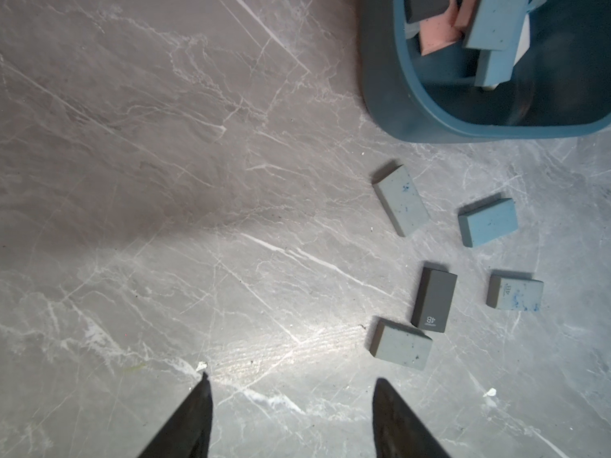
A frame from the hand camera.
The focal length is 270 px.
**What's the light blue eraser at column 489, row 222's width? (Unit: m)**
It measures about 0.027 m.

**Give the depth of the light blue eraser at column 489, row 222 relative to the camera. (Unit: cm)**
The depth is 21.5 cm.

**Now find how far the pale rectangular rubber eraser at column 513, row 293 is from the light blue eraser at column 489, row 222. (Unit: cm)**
That's roughly 6.2 cm.

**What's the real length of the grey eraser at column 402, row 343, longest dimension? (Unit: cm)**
Best guess, 4.6 cm.

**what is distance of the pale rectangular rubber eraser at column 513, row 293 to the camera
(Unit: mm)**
Close to 225 mm.

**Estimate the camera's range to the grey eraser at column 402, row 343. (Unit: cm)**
Estimated at 20.9 cm.

